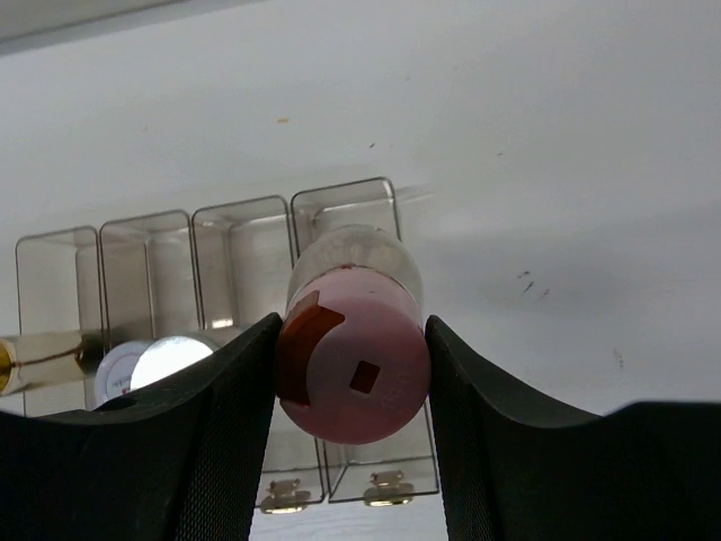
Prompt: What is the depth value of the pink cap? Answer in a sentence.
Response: Measured from the camera, the pink cap is 12.5 centimeters away.

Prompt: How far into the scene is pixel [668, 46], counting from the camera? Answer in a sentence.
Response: Pixel [668, 46] lies at roughly 36.8 centimeters from the camera.

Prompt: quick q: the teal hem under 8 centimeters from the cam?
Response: No teal hem in view, so I can't say.

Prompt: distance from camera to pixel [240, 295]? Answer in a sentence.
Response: In this image, the depth of pixel [240, 295] is roughly 39.7 centimeters.

